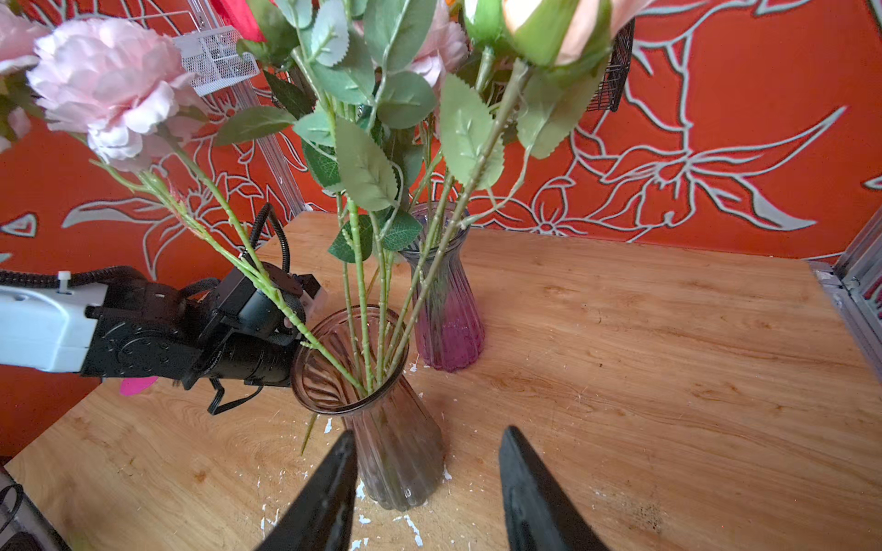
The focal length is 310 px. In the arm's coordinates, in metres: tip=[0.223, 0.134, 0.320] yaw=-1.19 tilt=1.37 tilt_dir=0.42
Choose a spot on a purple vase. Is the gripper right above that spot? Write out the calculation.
Purple vase: pixel (446, 324)
Going straight down, the gripper lands: below the picture
Offset right in the picture ≈ -0.025 m
Offset up in the picture ≈ 0.242 m
Picture right, in the arm's axes = (cos(yaw), sin(yaw)) = (cos(-1.19), sin(-1.19)) = (0.372, -0.928)
Picture up, in the arm's axes = (-sin(yaw), cos(yaw)) = (0.928, 0.372)
Move = offset right · picture right + offset up · picture up = -0.025 · (0.372, -0.928) + 0.242 · (0.928, 0.372) = (0.215, 0.113) m
Goal = tip + move = (0.223, 0.134) + (0.215, 0.113) = (0.438, 0.247) m
Distance to move = √(0.215² + 0.113²) = 0.243 m
Lined up (within 0.02 m)? 0.243 ≥ 0.02, so no
